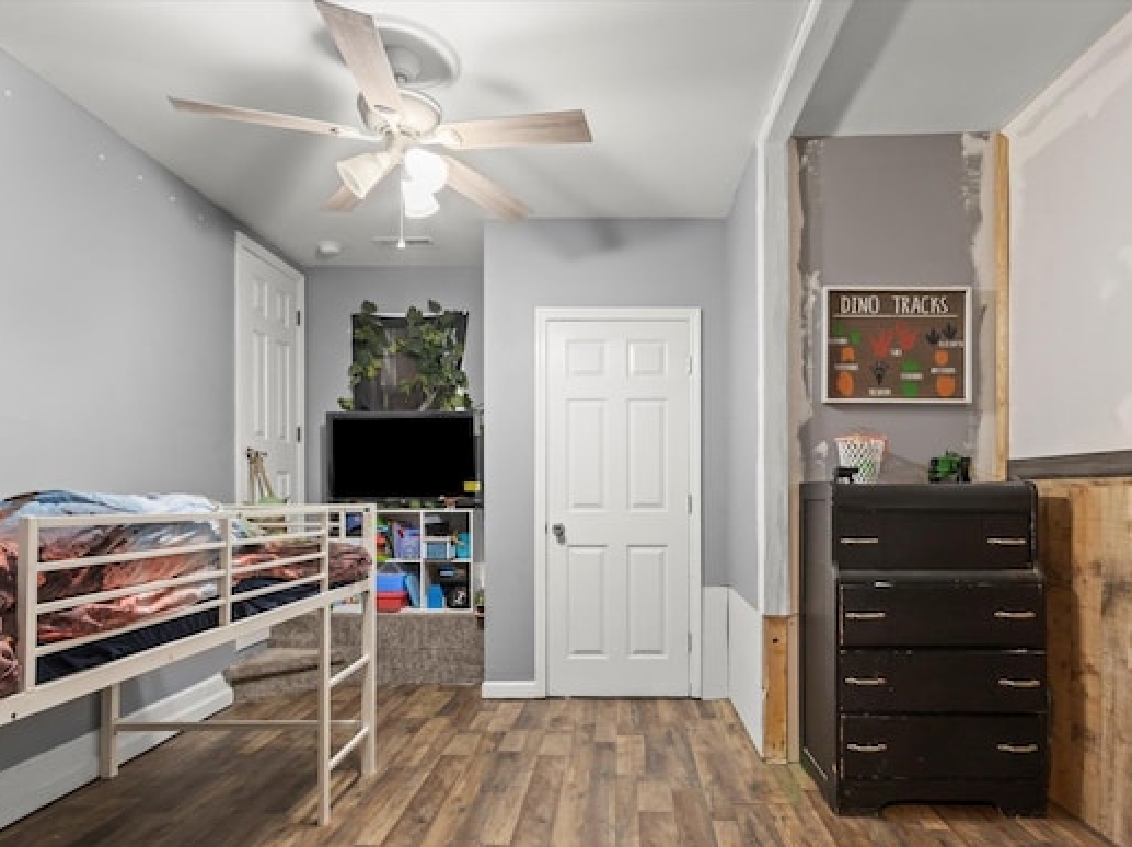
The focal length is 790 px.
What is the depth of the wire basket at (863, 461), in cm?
302.5
